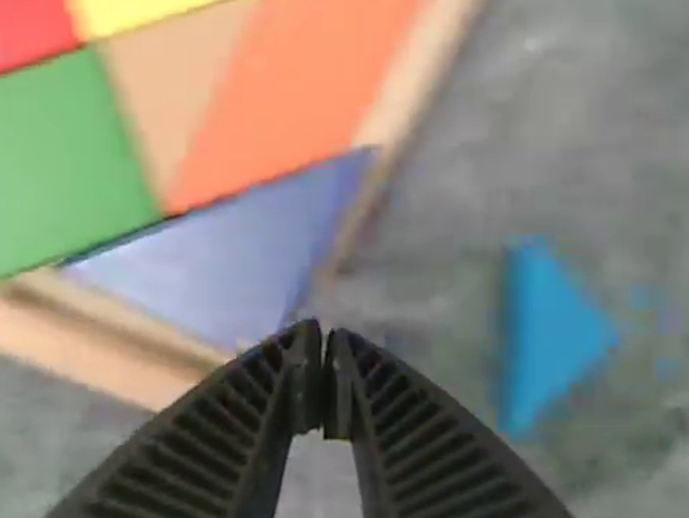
What's the distance from my viewpoint to point (19, 370) (metres)? Answer in a sentence.
In camera coordinates, point (19, 370) has a depth of 0.151 metres.

How far away does point (410, 13) sit from the point where this was shot (metres)? Answer in a sentence.
Measured from the camera, point (410, 13) is 0.136 metres away.

Checking: how far is point (19, 370) from point (410, 13) (metres)? Answer in a sentence.
The straight-line distance between point (19, 370) and point (410, 13) is 0.110 metres.

At what distance from the camera does point (22, 82) appear (metres)? Answer in a sentence.
The estimated depth of point (22, 82) from the camera is 0.130 metres.

Could you estimate how far point (529, 104) is from the camera (metres)? Answer in a sentence.
Point (529, 104) appears at a camera distance of 0.152 metres.

Camera-to-point (116, 54) range (metres)? Answer in a sentence.
Point (116, 54) appears at a camera distance of 0.132 metres.

